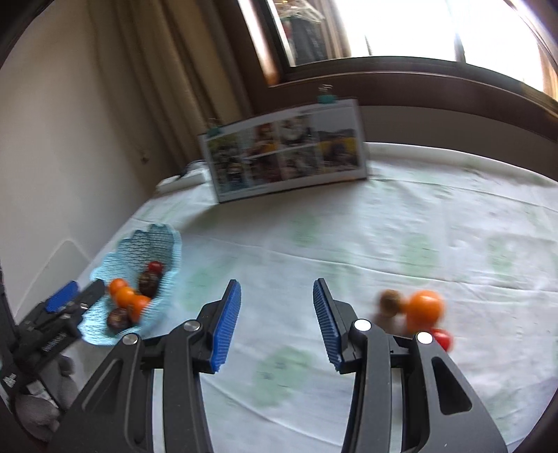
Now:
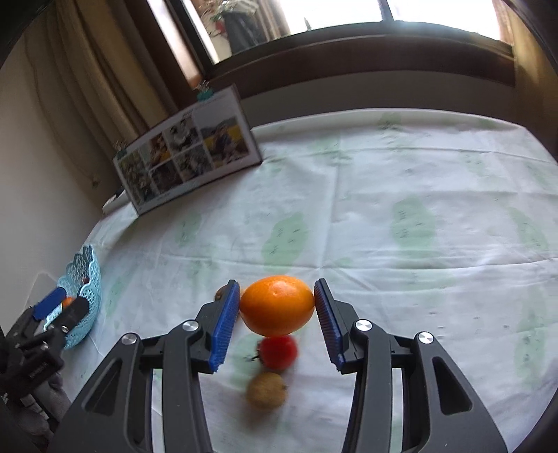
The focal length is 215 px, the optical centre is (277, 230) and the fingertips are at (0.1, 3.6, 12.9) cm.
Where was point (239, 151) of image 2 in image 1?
[350, 163]
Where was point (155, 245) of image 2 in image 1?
[259, 239]
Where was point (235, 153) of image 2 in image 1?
[347, 163]
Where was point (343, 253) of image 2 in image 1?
[462, 272]
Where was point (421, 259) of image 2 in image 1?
[506, 281]
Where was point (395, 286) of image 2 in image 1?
[494, 298]
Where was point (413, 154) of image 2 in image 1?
[492, 200]
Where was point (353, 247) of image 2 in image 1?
[467, 268]
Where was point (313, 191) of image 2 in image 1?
[430, 217]
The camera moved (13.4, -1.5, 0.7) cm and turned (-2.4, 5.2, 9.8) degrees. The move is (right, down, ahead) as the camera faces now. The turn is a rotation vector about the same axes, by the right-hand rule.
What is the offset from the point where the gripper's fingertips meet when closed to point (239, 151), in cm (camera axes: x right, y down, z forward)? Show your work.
In image 1: (350, 163)
Lens distortion: too large to triangulate
Estimated depth ≈ 33.2 cm
Right of the camera ≈ -6.2 cm
Down from the camera ≈ -12.9 cm
From the fingertips = (right, down, depth) − fingertips = (-6.2, -12.9, 33.2) − (0.1, 3.6, 12.9) = (-6.3, -16.5, 20.3) cm
Would closing now pinch that exact spot? no
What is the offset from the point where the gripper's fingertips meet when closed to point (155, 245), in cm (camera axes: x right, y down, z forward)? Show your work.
In image 1: (259, 239)
Lens distortion: too large to triangulate
Estimated depth ≈ 29.1 cm
Right of the camera ≈ -18.6 cm
Down from the camera ≈ 2.3 cm
From the fingertips = (right, down, depth) − fingertips = (-18.6, 2.3, 29.1) − (0.1, 3.6, 12.9) = (-18.7, -1.3, 16.2) cm
Would closing now pinch that exact spot? no
